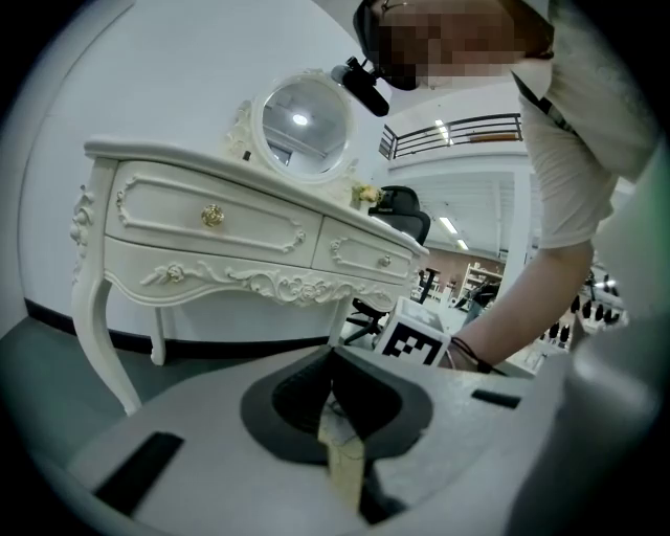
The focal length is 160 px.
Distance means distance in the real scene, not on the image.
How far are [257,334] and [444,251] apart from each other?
684.4 centimetres

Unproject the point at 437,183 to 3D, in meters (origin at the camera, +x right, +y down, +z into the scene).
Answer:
(1.935, -1.604, 2.502)

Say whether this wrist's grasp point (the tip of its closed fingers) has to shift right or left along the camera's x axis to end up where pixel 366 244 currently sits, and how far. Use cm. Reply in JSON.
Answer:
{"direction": "right", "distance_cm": 7.2}

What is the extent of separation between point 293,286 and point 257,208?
0.164m

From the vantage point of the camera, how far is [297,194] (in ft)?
0.856

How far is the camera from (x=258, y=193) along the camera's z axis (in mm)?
229

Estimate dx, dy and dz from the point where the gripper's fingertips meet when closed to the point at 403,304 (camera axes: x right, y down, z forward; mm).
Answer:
(71, -11, 63)

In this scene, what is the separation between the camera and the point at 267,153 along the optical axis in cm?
52.4

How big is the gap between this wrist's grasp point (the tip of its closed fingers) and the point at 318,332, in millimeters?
909

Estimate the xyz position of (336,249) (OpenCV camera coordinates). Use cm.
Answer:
(0.2, -4.1, 35.5)

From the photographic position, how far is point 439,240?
5365 mm

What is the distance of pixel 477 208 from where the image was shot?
115.14 inches

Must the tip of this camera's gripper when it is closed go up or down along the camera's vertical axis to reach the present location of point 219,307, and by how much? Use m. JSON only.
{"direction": "down", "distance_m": 0.121}

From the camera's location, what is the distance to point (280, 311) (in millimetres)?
765

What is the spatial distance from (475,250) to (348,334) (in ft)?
21.095

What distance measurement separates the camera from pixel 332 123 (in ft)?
2.229

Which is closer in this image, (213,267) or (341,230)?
(213,267)

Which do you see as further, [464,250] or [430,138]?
[464,250]

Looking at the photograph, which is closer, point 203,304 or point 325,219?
point 325,219

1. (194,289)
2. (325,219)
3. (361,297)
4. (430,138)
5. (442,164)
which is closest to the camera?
(194,289)

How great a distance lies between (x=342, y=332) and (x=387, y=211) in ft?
3.233

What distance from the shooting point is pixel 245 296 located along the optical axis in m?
0.651

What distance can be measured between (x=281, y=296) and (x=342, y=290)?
155 mm

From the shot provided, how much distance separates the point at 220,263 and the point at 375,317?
42.82 inches

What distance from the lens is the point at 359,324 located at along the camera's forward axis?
1.288 metres

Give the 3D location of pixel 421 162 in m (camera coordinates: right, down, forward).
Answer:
(1.629, -1.997, 2.460)

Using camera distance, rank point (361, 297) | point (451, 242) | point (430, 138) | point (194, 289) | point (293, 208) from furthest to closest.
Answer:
point (451, 242) > point (430, 138) > point (361, 297) > point (293, 208) > point (194, 289)
